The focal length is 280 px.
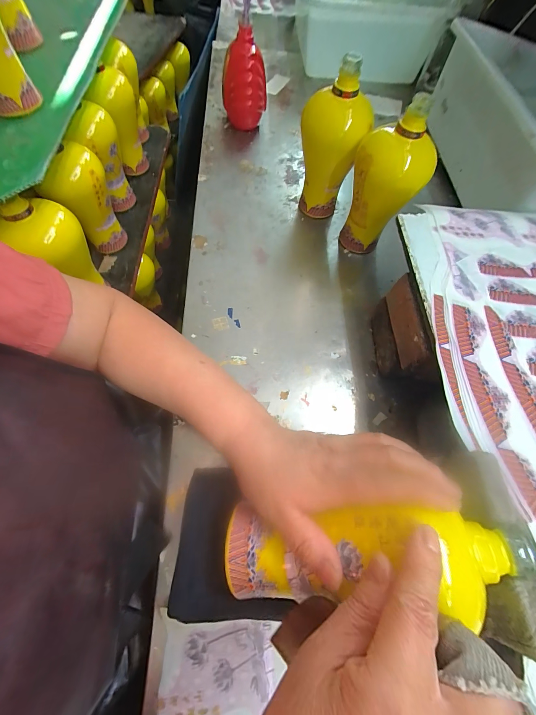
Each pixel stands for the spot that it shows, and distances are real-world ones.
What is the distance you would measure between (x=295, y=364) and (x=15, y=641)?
34.0 cm

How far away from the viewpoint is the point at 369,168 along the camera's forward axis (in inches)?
14.55

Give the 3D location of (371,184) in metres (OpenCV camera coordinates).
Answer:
(0.143, -0.238, 0.386)

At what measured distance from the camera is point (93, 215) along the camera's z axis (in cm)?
47.9

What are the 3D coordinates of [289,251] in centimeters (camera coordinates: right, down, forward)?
(3.8, -18.8, 49.5)

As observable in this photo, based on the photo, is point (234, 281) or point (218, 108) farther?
point (218, 108)

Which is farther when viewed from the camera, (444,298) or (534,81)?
(534,81)

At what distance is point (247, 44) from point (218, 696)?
0.888 metres

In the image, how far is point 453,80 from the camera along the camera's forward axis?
1.828ft

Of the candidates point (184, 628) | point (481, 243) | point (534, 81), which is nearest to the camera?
point (184, 628)

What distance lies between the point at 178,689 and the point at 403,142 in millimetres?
629

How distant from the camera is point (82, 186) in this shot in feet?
1.412

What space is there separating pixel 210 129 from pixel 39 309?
59.8 cm

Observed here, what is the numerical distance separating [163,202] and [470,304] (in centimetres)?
74.3

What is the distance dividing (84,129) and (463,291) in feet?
2.025

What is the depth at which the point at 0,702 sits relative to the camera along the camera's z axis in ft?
0.443

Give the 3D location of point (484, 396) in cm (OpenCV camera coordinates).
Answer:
(20.5, 3.7, 26.4)

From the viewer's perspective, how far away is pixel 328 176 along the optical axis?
457 mm

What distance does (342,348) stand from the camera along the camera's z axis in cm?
41.9

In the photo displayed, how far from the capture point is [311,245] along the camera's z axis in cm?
50.2

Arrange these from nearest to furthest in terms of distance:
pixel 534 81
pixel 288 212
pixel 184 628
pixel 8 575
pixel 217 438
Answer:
pixel 8 575
pixel 217 438
pixel 184 628
pixel 288 212
pixel 534 81

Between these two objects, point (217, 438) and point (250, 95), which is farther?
point (250, 95)

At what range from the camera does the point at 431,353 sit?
0.297m
